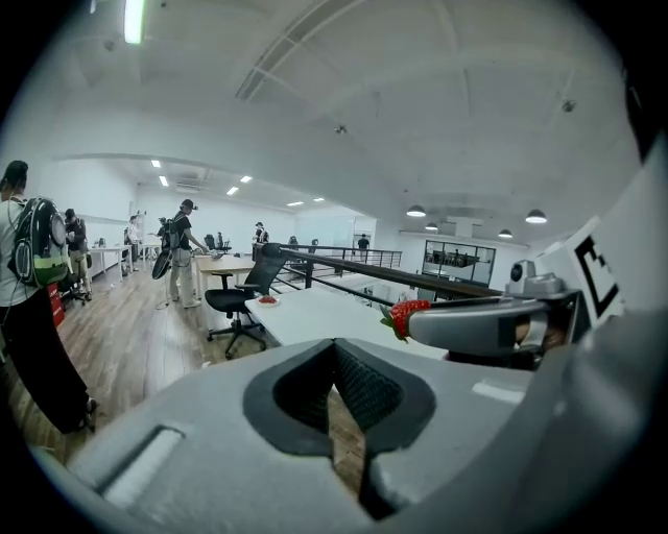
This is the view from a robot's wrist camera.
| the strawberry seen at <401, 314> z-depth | 122 millimeters |
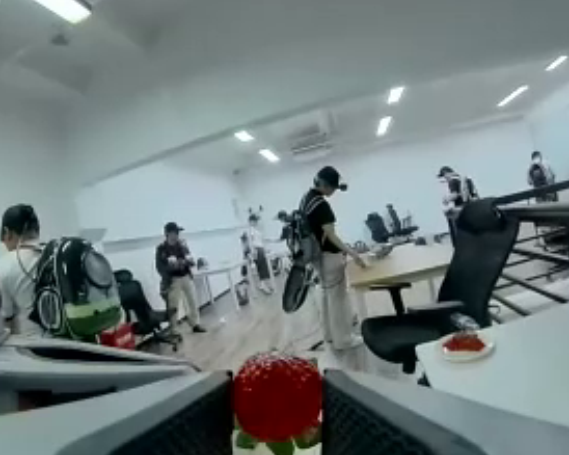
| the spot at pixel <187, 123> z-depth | 2772 millimeters |
